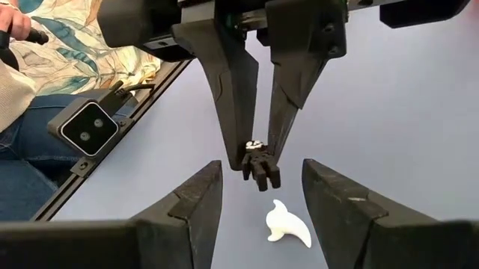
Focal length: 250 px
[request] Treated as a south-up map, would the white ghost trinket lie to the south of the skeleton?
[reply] no
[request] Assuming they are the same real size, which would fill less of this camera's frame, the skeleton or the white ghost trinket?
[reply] the white ghost trinket
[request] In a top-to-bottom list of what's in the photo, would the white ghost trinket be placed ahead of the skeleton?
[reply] no
